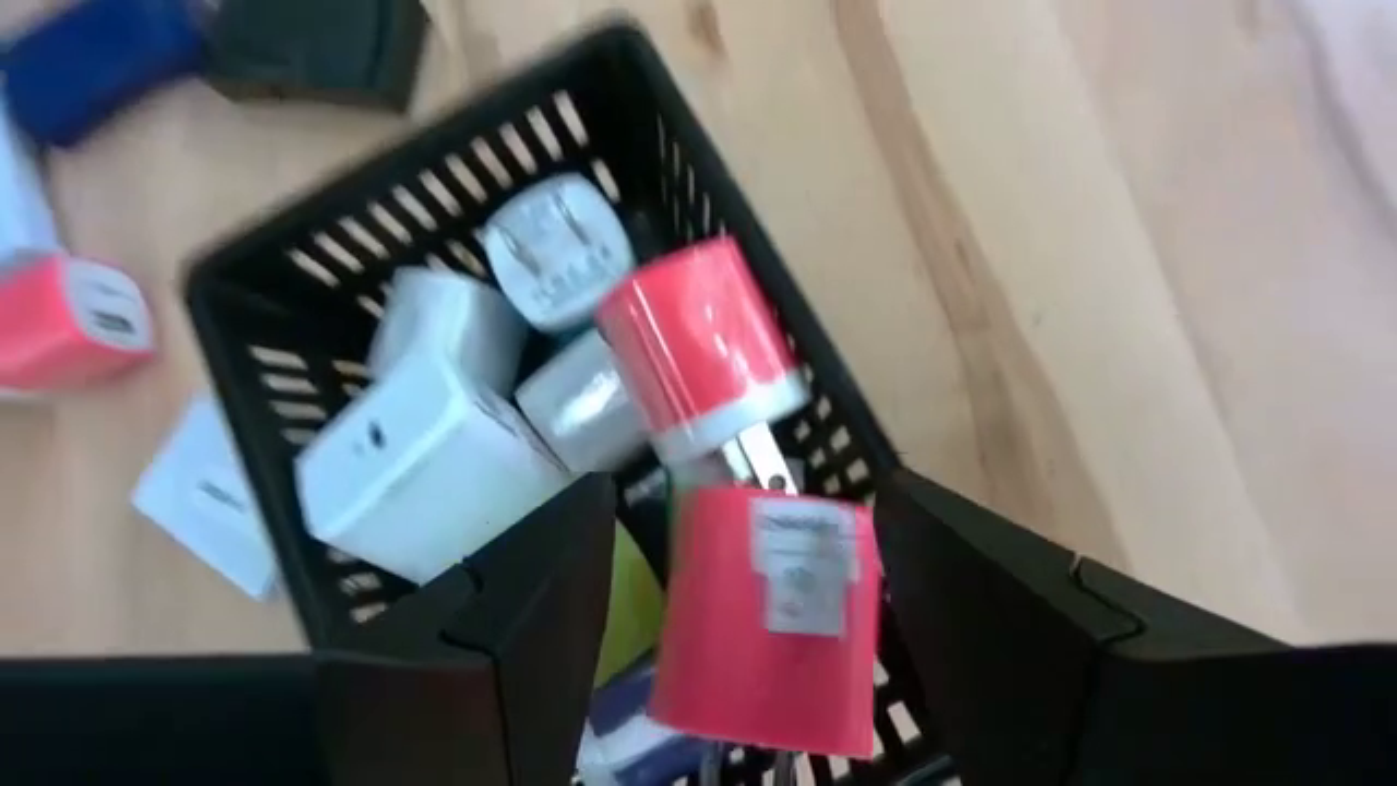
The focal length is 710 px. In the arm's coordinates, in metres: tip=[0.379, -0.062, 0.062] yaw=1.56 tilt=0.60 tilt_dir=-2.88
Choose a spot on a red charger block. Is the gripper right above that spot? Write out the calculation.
Red charger block: pixel (75, 315)
Going straight down, the gripper lands at: (765, 513)
Offset right in the picture: about -0.184 m
Offset up in the picture: about 0.053 m
Picture right, in the arm's axes = (cos(yaw), sin(yaw)) = (cos(1.56), sin(1.56)) = (0.011, 1.000)
Picture up, in the arm's axes = (-sin(yaw), cos(yaw)) = (-1.000, 0.011)
Move = offset right * picture right + offset up * picture up = -0.184 * (0.011, 1.000) + 0.053 * (-1.000, 0.011) = (-0.055, -0.183) m
Goal = tip + move = (0.379, -0.062) + (-0.055, -0.183) = (0.324, -0.245) m
Length of the move = sqrt((-0.055)^2 + (-0.183)^2) = 0.191 m
Lined up (within 0.02 m)? 0.191 >= 0.02, so no
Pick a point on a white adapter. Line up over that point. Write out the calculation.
White adapter: pixel (555, 241)
Going straight down, the gripper lands at: (765, 513)
Offset right in the picture: about -0.048 m
Offset up in the picture: about 0.060 m
Picture right, in the arm's axes = (cos(yaw), sin(yaw)) = (cos(1.56), sin(1.56)) = (0.011, 1.000)
Picture up, in the arm's axes = (-sin(yaw), cos(yaw)) = (-1.000, 0.011)
Move = offset right * picture right + offset up * picture up = -0.048 * (0.011, 1.000) + 0.060 * (-1.000, 0.011) = (-0.061, -0.047) m
Goal = tip + move = (0.379, -0.062) + (-0.061, -0.047) = (0.318, -0.109) m
Length of the move = sqrt((-0.061)^2 + (-0.047)^2) = 0.077 m
Lined up before moving (within 0.02 m)? 0.077 >= 0.02, so no
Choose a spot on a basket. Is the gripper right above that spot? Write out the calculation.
Basket: pixel (590, 116)
Going straight down, the gripper lands at: (765, 513)
Offset right in the picture: about -0.040 m
Offset up in the picture: about 0.090 m
Picture right, in the arm's axes = (cos(yaw), sin(yaw)) = (cos(1.56), sin(1.56)) = (0.011, 1.000)
Picture up, in the arm's axes = (-sin(yaw), cos(yaw)) = (-1.000, 0.011)
Move = offset right * picture right + offset up * picture up = -0.040 * (0.011, 1.000) + 0.090 * (-1.000, 0.011) = (-0.090, -0.039) m
Goal = tip + move = (0.379, -0.062) + (-0.090, -0.039) = (0.289, -0.101) m
Length of the move = sqrt((-0.090)^2 + (-0.039)^2) = 0.098 m
Lined up (within 0.02 m)? 0.098 >= 0.02, so no
